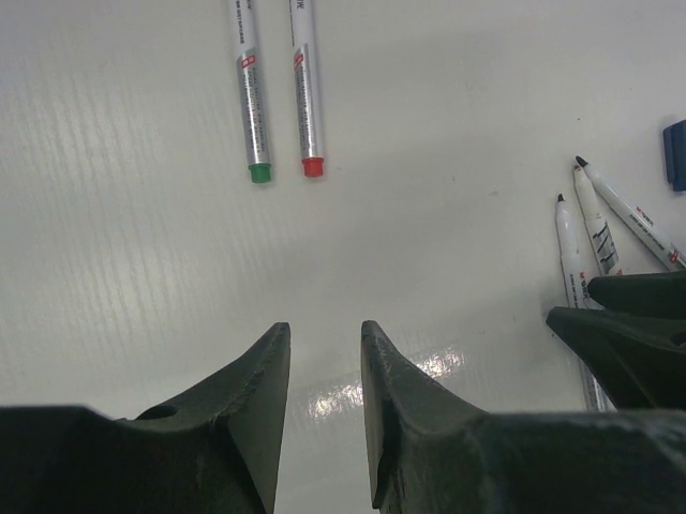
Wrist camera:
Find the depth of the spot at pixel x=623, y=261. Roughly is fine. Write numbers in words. Two hundred forty millimetres.
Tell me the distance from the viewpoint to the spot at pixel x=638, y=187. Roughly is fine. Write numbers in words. Two hundred forty-one millimetres.
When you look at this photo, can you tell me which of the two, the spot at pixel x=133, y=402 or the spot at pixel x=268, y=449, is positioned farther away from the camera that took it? The spot at pixel x=133, y=402.
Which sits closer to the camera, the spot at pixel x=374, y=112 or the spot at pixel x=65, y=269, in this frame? The spot at pixel x=65, y=269.
